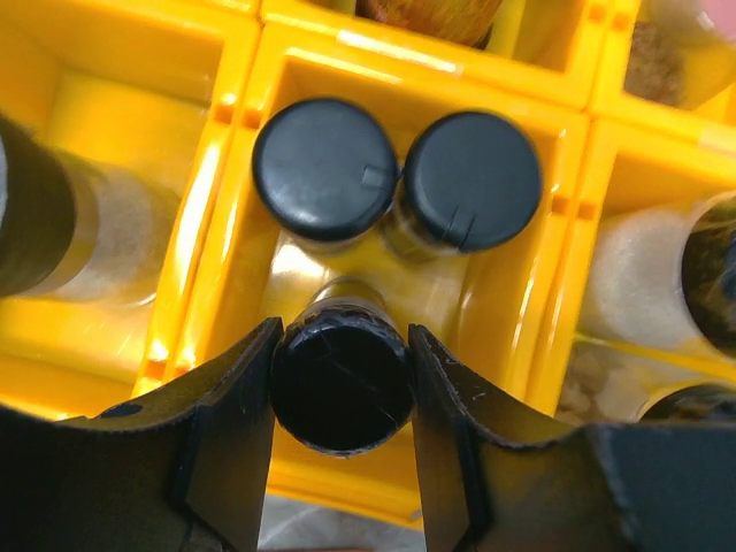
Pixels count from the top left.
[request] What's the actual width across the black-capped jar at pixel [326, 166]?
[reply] 1.6 in
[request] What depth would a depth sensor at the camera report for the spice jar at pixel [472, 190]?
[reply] Approximately 5.0 in.
